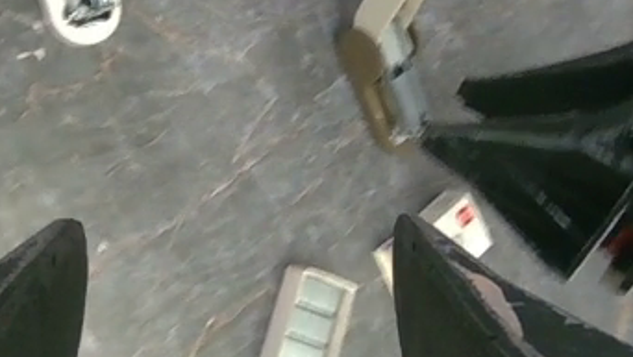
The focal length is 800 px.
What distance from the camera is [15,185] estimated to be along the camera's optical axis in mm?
275

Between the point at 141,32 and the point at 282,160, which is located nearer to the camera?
the point at 141,32

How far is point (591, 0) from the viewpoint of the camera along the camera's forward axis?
0.480m

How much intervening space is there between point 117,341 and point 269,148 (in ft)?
0.332

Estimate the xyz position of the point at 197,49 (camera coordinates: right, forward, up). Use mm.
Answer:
(-49, 320, 53)

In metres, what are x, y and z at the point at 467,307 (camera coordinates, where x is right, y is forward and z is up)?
(0.018, 0.101, -0.016)

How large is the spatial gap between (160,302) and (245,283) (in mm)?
39

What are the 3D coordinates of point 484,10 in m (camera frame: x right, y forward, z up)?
(0.087, 0.424, 0.089)

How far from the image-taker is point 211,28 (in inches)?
12.76

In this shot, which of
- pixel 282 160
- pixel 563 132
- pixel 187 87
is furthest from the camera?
pixel 282 160

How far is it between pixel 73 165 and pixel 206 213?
59 millimetres

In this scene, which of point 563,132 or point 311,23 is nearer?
point 563,132

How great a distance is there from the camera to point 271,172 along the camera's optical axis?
0.341 meters

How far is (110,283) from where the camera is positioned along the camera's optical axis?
296 mm

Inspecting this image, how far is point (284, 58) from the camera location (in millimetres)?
346

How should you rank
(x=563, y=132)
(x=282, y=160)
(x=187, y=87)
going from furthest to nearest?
(x=282, y=160)
(x=187, y=87)
(x=563, y=132)

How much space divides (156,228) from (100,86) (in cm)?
5.9

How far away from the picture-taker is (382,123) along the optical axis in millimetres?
371

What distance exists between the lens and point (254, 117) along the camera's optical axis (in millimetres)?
337

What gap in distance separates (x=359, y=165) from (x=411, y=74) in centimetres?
4.7

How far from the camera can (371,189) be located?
0.375 metres

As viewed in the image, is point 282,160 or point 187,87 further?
point 282,160

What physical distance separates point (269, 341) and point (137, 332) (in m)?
0.058
